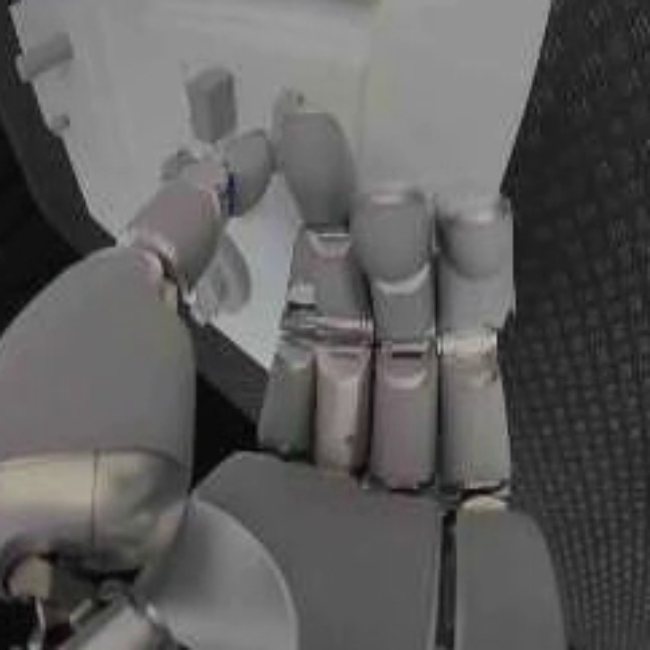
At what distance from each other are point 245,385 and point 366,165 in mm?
262

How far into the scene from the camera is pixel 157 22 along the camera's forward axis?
0.13 m

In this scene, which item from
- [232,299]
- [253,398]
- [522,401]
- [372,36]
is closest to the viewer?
[372,36]

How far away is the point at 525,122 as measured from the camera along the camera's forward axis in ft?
0.32

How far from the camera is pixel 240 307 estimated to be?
23.5cm

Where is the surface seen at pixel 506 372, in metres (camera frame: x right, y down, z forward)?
(0.084, 0.019, 0.160)

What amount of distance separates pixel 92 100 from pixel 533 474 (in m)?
0.33

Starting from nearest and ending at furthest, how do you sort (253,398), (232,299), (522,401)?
(522,401) → (232,299) → (253,398)

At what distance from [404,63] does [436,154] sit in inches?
1.05

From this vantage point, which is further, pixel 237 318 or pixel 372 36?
pixel 237 318

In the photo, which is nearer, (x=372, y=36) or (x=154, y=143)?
(x=372, y=36)

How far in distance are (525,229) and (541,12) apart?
0.06 m

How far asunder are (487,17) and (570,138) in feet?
0.13

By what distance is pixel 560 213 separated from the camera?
10.9 centimetres

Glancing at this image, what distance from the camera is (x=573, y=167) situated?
0.323 ft

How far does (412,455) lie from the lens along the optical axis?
0.09m

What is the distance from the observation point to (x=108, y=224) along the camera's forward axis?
0.33 meters

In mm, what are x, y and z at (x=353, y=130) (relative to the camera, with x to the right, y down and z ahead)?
(11, -53, 118)

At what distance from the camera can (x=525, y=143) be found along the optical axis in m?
0.10

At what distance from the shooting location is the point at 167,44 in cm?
13.3

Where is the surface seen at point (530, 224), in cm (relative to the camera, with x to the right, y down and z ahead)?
(7.3, -2.5, 11.7)

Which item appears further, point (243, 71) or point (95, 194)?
point (95, 194)

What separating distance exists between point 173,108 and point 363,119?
11.0cm
